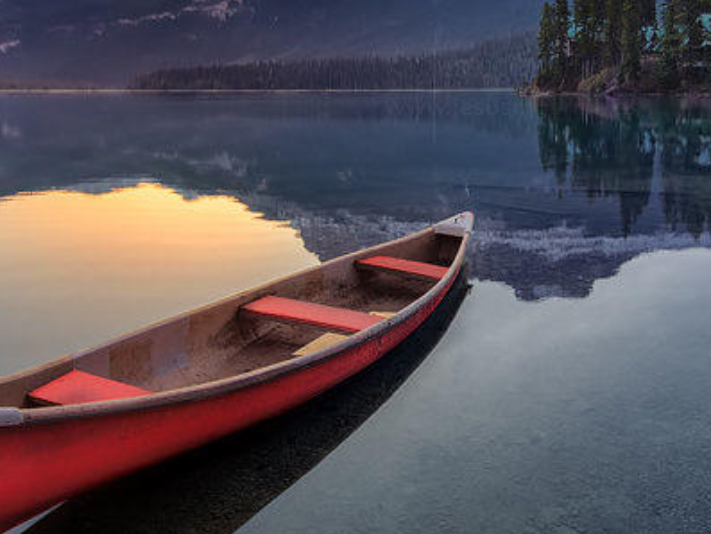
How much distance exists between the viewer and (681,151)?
43663 mm

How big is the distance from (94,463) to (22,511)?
25.9 inches

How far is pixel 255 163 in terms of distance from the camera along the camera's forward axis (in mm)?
47700

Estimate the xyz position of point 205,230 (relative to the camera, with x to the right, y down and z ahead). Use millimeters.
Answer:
(-4147, -1046, 26325)

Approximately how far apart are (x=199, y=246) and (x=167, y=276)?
382cm

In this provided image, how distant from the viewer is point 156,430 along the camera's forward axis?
28.5 ft

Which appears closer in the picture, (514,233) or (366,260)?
(366,260)

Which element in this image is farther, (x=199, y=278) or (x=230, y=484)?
(x=199, y=278)

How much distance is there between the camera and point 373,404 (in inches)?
457

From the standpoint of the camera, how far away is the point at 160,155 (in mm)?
54718

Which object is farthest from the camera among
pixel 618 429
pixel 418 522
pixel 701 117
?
pixel 701 117

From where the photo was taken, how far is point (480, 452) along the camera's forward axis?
9683 mm

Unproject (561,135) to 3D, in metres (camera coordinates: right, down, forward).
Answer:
(14.68, -9.35, 60.65)

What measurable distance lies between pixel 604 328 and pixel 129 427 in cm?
831

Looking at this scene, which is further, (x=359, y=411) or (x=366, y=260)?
(x=366, y=260)

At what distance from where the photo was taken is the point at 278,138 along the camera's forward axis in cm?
6752

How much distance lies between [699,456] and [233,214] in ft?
72.8

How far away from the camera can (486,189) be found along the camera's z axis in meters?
34.5

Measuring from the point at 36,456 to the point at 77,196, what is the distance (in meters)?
28.5

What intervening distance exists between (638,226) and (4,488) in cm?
1954

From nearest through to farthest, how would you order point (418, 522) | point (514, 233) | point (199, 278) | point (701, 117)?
point (418, 522), point (199, 278), point (514, 233), point (701, 117)

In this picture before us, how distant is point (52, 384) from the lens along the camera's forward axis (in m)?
9.09

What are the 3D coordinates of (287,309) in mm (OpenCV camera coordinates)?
(-892, 597, 12704)
